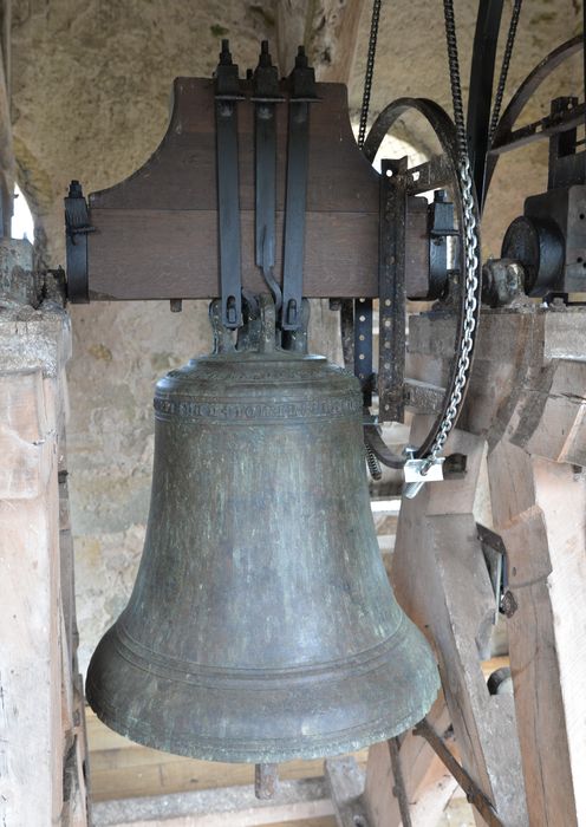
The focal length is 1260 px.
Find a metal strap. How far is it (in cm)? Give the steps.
Position in the image: (229, 189)
Edges: (225, 40), (232, 329)
Size in pixels = √((232 − 225)² + (329 − 40)²) = 289 px
True size ≈ 68.6 cm
Depth = focal length × true size ÷ size in pixels = 1260 × 68.6 ÷ 289 = 299.1 cm
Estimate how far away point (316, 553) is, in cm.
273.0
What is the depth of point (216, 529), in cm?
271.3
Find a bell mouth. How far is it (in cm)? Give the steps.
Position in the image: (264, 702)
Edges: (91, 704), (434, 697)
Size in pixels = √((434 − 91)² + (704 − 697)²) = 343 px
True size ≈ 71.5 cm
Depth = focal length × true size ÷ size in pixels = 1260 × 71.5 ÷ 343 = 262.7 cm
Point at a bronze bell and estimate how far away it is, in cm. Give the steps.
Position in the image: (261, 572)
Edges: (261, 760), (265, 303)
Size in pixels = √((265 − 261)² + (760 − 303)²) = 457 px
True size ≈ 98.4 cm
Depth = focal length × true size ÷ size in pixels = 1260 × 98.4 ÷ 457 = 271.3 cm
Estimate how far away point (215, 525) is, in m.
2.716
